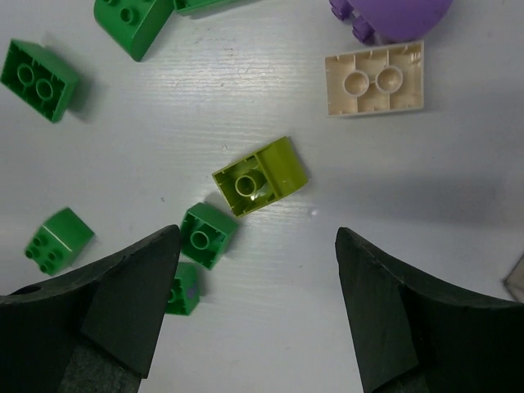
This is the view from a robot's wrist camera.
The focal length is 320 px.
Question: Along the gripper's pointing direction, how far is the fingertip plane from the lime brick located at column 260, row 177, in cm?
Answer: 5.1 cm

